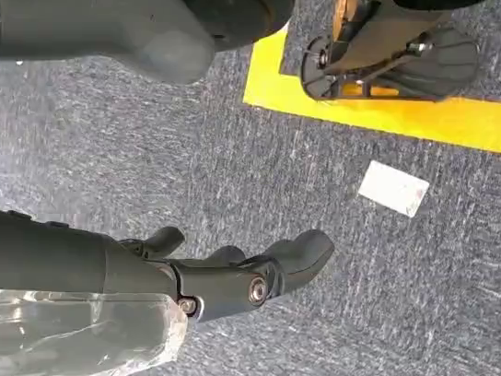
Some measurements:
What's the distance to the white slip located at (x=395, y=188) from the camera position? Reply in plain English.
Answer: Measured from the camera, the white slip located at (x=395, y=188) is 56.4 centimeters away.
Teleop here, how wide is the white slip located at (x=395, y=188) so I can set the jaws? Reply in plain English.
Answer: In reality, the white slip located at (x=395, y=188) is 5.5 centimeters wide.
